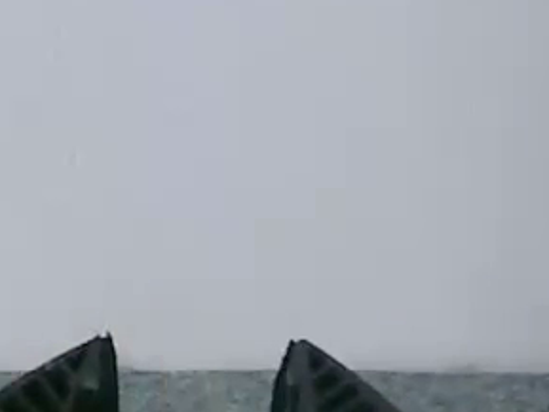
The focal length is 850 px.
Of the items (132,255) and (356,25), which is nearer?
(356,25)

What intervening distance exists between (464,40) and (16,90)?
7.99 inches

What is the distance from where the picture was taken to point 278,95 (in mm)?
386

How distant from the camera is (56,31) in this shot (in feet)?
1.235

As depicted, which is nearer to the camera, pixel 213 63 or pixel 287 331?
pixel 213 63

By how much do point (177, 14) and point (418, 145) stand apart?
123 millimetres

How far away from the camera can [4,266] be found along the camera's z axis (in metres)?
0.454

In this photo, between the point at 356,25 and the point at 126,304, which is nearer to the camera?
the point at 356,25

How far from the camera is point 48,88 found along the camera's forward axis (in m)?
0.393

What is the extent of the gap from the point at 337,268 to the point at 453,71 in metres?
0.118

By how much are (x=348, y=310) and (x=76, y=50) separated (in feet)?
0.629

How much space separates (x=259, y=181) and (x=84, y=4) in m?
0.117

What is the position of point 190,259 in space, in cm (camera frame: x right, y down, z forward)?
(-4.3, 2.8, 44.1)

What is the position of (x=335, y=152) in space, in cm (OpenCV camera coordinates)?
(2.8, -2.5, 40.1)

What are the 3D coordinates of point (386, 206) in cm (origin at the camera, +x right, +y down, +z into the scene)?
(5.3, 0.0, 41.5)

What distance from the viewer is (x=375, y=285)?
1.448 feet

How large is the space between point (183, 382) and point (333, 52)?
0.636 feet

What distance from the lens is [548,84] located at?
1.229 ft

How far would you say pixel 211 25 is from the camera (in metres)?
0.370

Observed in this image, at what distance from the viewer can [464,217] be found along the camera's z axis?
415 millimetres

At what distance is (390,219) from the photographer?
0.419 metres
